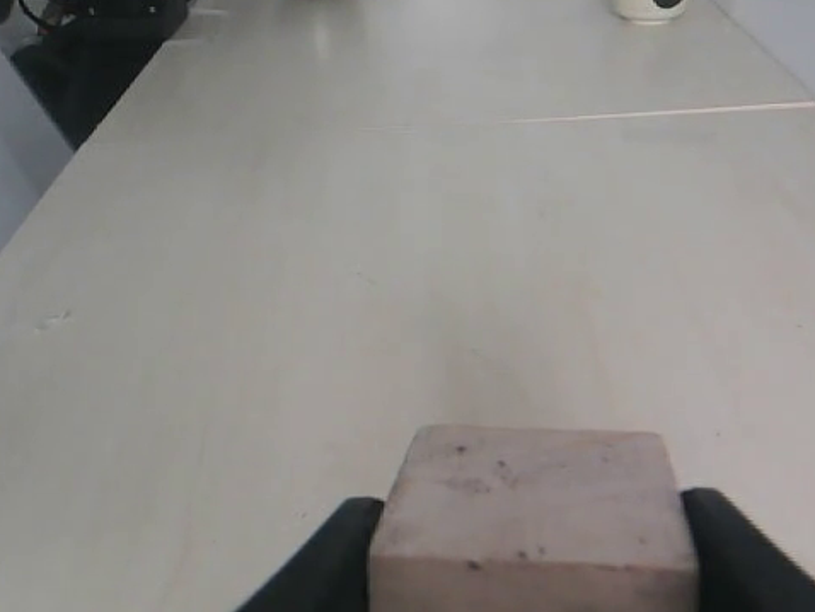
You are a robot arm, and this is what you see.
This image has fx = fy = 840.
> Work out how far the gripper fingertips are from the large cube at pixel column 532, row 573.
0.021 metres
